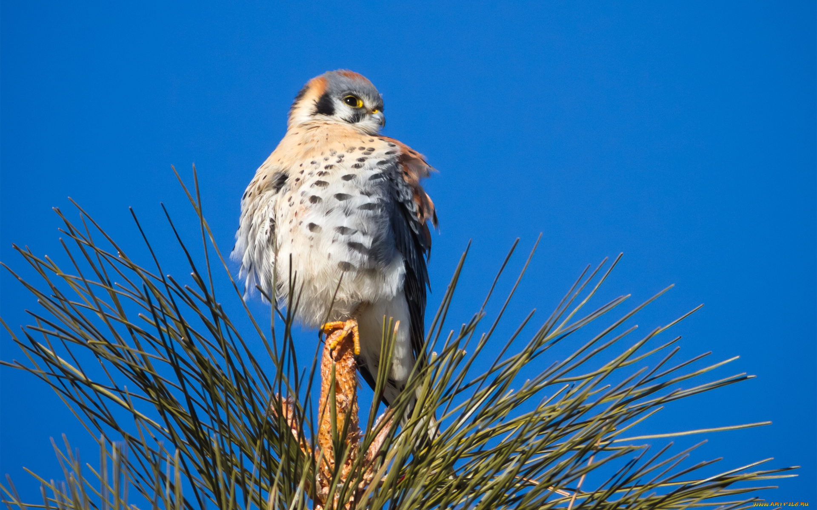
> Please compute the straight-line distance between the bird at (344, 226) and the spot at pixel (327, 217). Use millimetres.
11
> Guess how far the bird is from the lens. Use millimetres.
542
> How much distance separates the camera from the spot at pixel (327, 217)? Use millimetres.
540
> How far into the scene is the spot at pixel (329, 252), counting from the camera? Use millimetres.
541
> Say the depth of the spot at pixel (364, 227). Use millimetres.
549
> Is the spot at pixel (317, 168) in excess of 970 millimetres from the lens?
no
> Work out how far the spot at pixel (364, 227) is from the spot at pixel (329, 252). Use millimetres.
27
